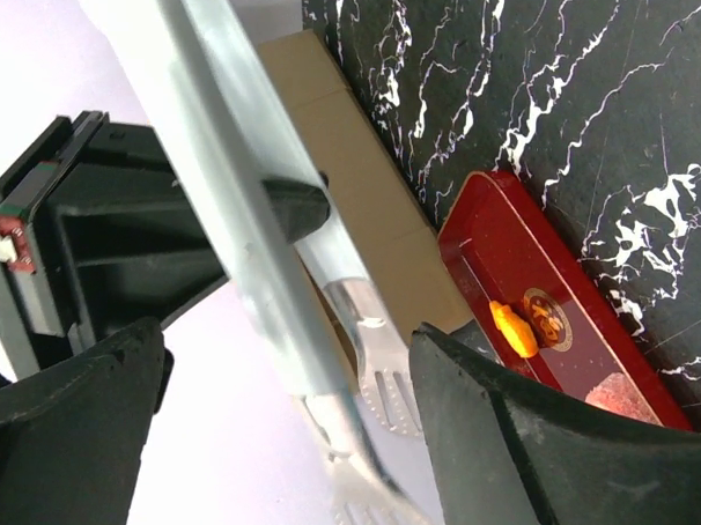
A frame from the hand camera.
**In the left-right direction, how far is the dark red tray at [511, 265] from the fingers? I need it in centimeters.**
Right 18.7 cm

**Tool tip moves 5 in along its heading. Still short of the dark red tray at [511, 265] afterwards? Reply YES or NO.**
YES

